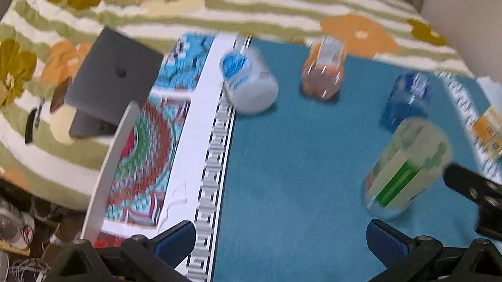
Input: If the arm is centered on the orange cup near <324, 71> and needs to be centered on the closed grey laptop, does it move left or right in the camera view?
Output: left
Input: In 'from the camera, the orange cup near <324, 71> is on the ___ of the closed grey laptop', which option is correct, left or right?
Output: right
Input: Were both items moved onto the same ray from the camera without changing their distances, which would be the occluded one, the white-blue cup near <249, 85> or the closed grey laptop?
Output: the closed grey laptop
